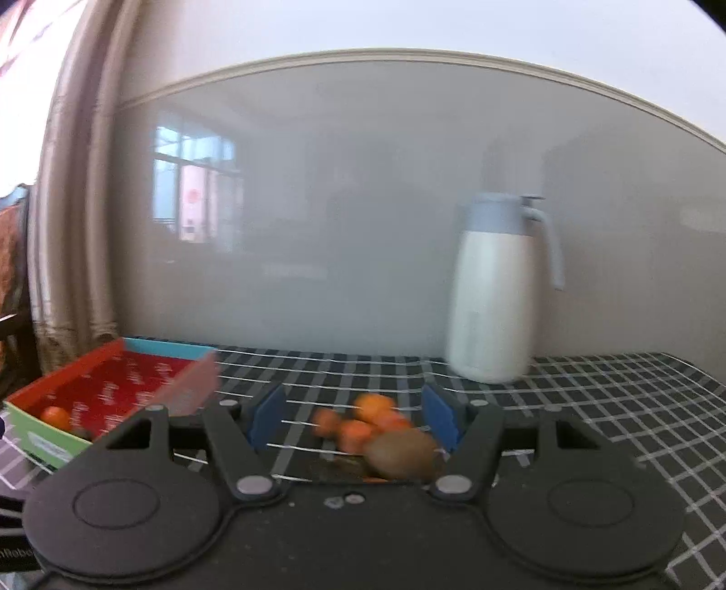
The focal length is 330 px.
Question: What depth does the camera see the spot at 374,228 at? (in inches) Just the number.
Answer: 21.0

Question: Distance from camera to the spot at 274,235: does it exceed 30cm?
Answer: Yes

